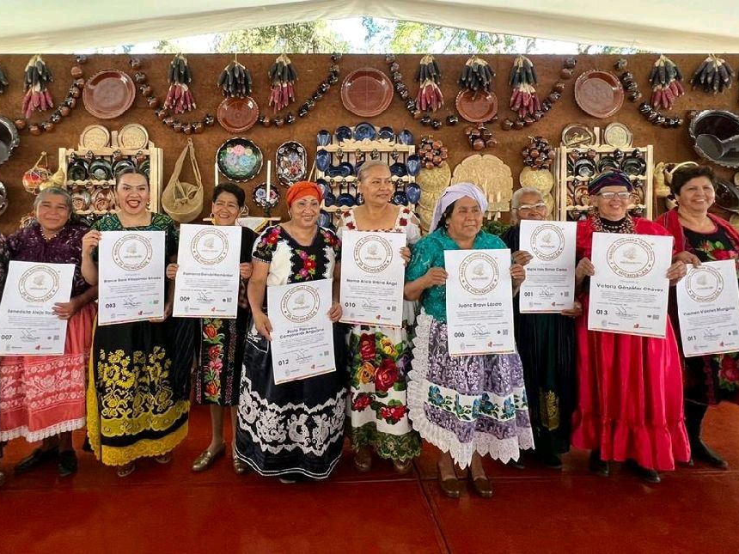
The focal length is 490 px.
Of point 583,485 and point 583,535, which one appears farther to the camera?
point 583,485

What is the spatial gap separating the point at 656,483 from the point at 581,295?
3.35 ft

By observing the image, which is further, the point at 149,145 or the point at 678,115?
the point at 678,115

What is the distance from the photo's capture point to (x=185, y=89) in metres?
4.98

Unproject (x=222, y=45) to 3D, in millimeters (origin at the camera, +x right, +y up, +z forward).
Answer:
(-2981, 4677, 9731)

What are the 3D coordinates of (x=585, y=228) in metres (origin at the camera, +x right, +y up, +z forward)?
(1.07, 0.25, 2.58)

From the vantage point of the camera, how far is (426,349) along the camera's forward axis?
2334mm

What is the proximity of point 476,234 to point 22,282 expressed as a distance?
2115mm

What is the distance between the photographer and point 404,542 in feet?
6.81

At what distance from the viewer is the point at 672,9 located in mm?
5077

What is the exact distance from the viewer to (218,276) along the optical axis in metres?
2.28

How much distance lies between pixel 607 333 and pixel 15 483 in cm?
308

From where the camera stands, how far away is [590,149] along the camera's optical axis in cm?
546

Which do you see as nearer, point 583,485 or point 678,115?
point 583,485

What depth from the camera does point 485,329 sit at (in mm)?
2200

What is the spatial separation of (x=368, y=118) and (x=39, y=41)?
3713mm

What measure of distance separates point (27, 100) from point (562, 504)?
5.85 meters

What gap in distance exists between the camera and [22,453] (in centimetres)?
271

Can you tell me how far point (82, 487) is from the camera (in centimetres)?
237

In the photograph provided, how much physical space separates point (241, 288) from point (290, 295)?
45cm

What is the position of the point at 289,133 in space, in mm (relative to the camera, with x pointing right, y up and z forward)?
(-889, 1566, 5319)

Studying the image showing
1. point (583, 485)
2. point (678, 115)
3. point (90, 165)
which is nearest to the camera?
point (583, 485)

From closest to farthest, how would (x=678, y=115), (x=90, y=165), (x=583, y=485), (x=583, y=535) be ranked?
(x=583, y=535) → (x=583, y=485) → (x=90, y=165) → (x=678, y=115)
